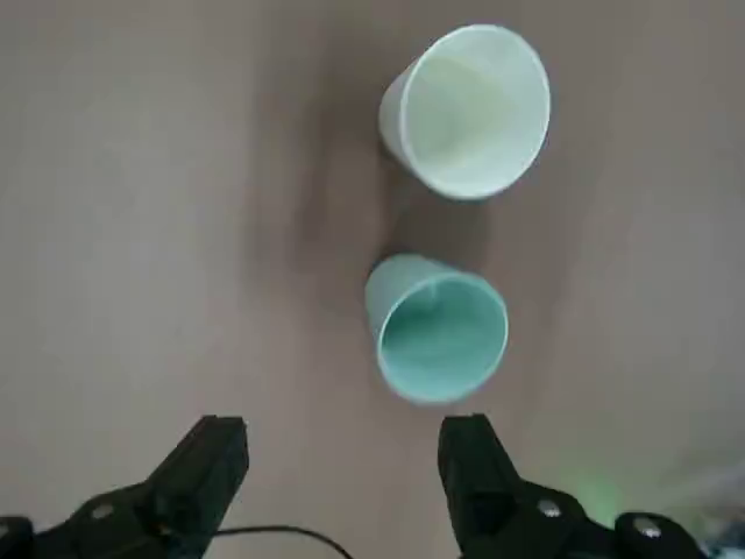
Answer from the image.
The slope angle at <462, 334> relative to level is 85 deg.
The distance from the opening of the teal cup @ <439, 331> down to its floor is 8.2 centimeters.
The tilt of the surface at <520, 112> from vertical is 7 deg.
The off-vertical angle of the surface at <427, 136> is 86 deg.
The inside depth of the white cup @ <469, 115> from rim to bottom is 8.4 centimeters.
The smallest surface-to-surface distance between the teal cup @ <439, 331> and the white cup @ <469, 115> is 3.7 centimeters.
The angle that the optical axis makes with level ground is 67 deg.
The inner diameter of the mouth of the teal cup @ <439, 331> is 7.0 centimeters.
